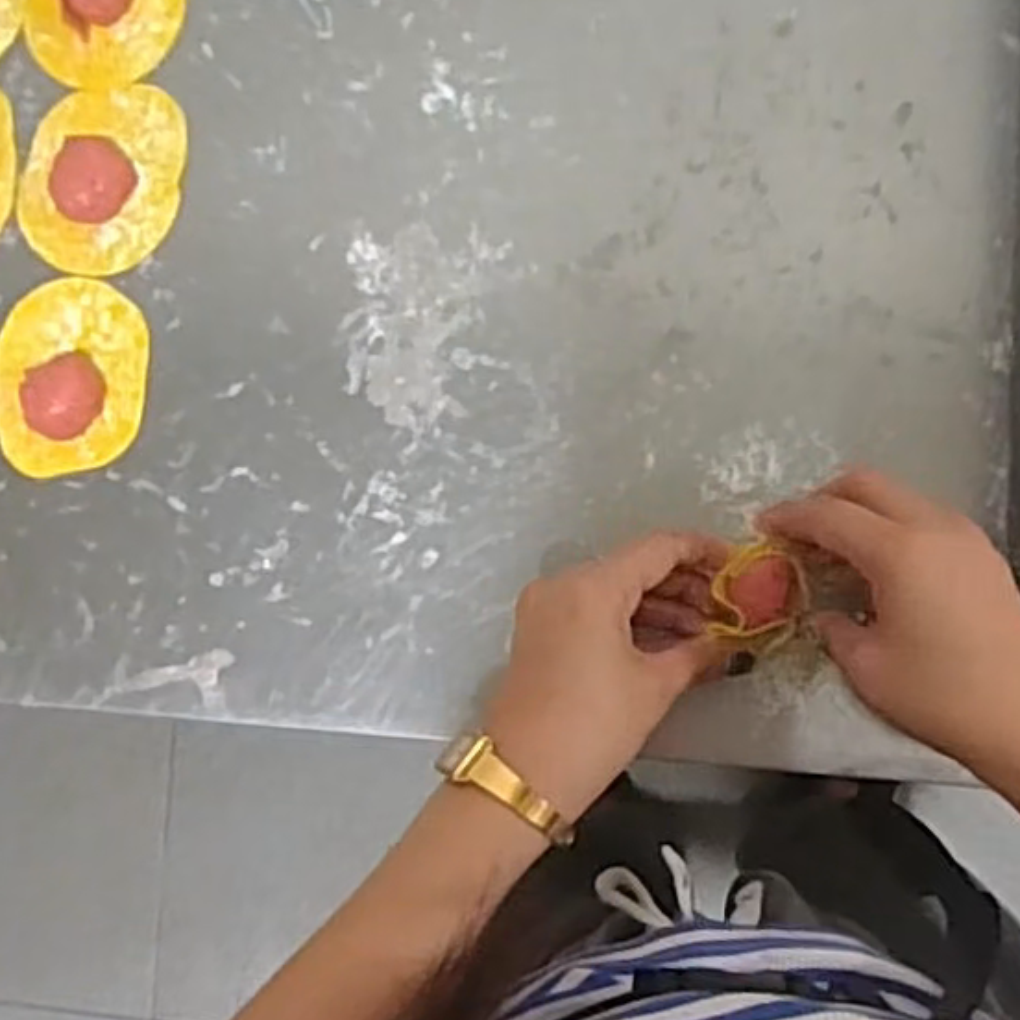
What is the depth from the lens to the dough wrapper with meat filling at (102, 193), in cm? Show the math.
Edge pixels: (102, 91), (101, 278)
Real size parallel to the image plane ≈ 8.5 cm
Size in the image = √((102 − 101)² + (278 − 91)²) = 187 px
Focal length ≈ 1160 px
Distance = focal length × real size ÷ size in the image = 1160 × 8.5 ÷ 187 = 52.7 cm
